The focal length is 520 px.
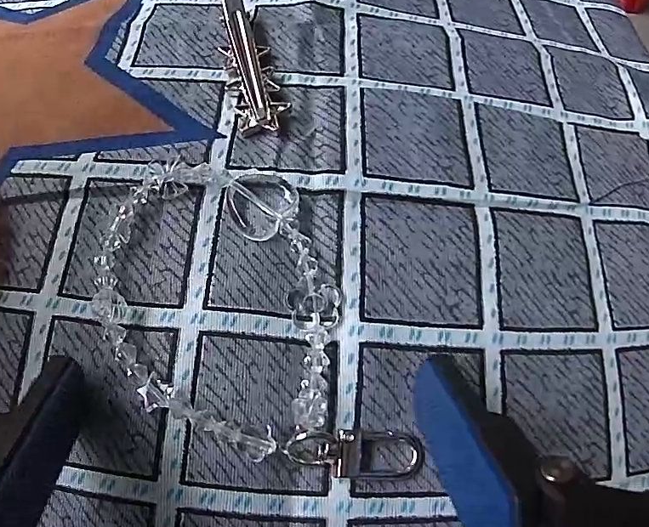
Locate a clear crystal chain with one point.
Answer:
[107,300]

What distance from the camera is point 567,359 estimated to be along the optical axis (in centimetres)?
13.3

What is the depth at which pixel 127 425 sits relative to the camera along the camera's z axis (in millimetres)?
113

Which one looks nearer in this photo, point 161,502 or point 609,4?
point 161,502

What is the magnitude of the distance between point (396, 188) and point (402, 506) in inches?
3.36

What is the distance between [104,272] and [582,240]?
14.1 centimetres

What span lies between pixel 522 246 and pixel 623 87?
0.100 meters

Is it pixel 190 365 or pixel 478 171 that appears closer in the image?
pixel 190 365

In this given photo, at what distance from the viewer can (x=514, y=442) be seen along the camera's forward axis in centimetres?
8.5

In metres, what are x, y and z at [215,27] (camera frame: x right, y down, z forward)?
(-0.037, -0.085, 0.171)

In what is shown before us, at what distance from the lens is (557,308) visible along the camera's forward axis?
0.460 feet

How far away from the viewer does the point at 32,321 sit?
11.9cm

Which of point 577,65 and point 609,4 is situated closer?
point 577,65

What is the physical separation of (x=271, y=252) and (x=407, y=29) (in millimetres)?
107

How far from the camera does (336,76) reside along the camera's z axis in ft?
0.551

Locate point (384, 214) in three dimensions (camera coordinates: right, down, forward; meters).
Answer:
(0.017, -0.013, 0.145)

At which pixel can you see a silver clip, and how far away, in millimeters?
(250, 67), 157 millimeters

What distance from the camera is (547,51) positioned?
0.614 feet

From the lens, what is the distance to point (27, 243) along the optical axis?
5.06 inches
